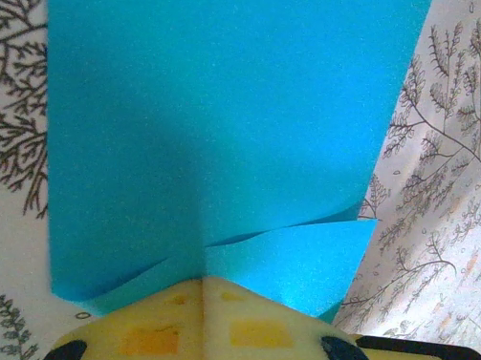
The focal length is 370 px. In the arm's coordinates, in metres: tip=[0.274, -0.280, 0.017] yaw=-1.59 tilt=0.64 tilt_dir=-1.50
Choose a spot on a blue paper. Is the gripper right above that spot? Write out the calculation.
Blue paper: at (241, 94)
Going straight down, the gripper lands at: (200, 293)
Offset right in the image ≈ 0.011 m
Offset up in the image ≈ 0.050 m
Image right, in the arm's axes = (cos(yaw), sin(yaw)) = (cos(-1.59), sin(-1.59)) = (-0.019, -1.000)
Image up, in the arm's axes = (-sin(yaw), cos(yaw)) = (1.000, -0.019)
Move = offset right × image right + offset up × image up = 0.011 × (-0.019, -1.000) + 0.050 × (1.000, -0.019) = (0.050, -0.012) m
New position = tip + move = (0.274, -0.280) + (0.050, -0.012) = (0.324, -0.292) m
Distance to move = √(0.050² + (-0.012)²) = 0.051 m
Lined up (within 0.02 m)? 0.051 ≥ 0.02, so no
